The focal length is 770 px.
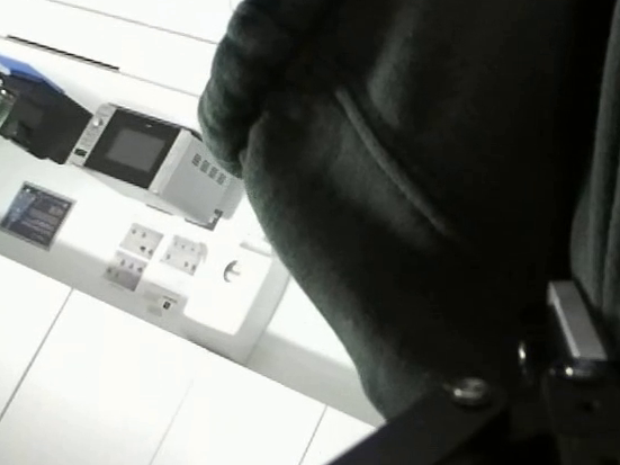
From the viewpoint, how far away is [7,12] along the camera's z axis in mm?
2996

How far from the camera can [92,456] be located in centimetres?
249.7

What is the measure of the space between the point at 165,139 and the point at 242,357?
0.779 meters

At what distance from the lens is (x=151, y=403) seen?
2.481 metres

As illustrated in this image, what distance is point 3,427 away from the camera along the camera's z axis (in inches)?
105.37

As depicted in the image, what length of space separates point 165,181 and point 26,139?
70.9 centimetres

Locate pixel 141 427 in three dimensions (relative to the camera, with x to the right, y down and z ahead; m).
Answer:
(-0.496, 0.593, 2.465)

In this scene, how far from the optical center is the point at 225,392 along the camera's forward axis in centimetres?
238.6

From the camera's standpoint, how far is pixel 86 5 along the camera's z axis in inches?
112.09

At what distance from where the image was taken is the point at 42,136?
10.071ft

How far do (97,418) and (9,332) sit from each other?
0.502 metres

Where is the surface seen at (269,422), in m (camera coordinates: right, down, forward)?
(-0.109, 0.554, 2.292)

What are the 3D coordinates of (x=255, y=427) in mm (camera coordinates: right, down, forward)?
(-147, 568, 2304)

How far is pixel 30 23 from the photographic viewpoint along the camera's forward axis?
2.925 m

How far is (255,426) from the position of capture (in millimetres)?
2304
